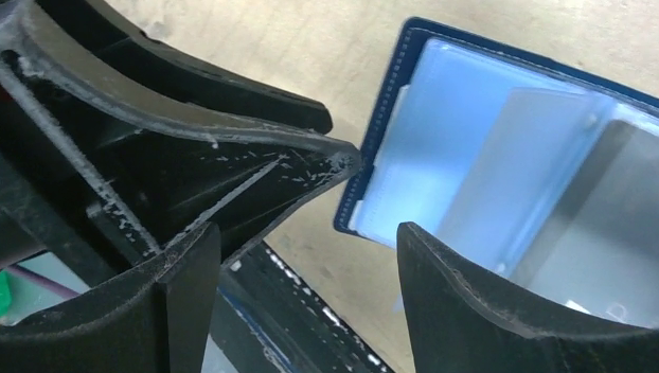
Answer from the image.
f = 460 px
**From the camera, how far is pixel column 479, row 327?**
Roughly 0.077 meters

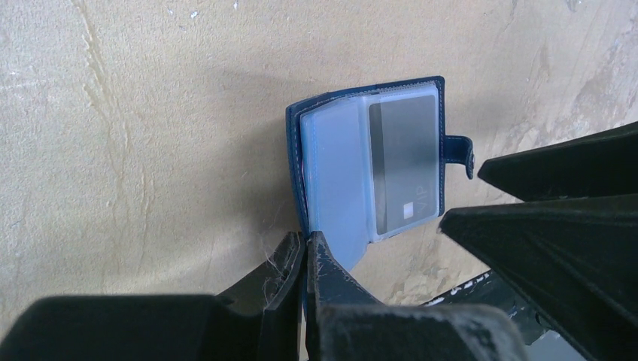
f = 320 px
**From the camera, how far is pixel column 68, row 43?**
Roughly 0.124 meters

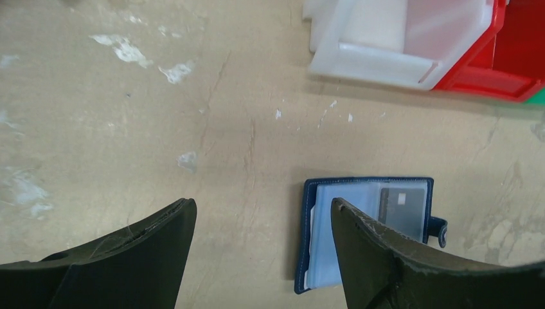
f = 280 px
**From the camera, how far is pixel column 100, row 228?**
Roughly 0.207 meters

